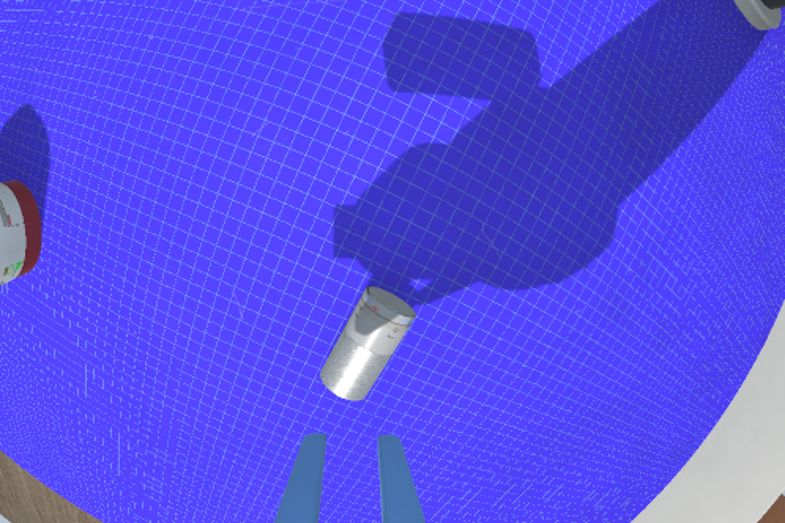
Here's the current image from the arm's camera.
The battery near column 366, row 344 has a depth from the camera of 155 mm.
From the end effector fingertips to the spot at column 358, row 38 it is 164 mm.
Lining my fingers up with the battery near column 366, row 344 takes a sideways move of 6 mm to the right.
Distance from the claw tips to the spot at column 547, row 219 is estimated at 140 mm.
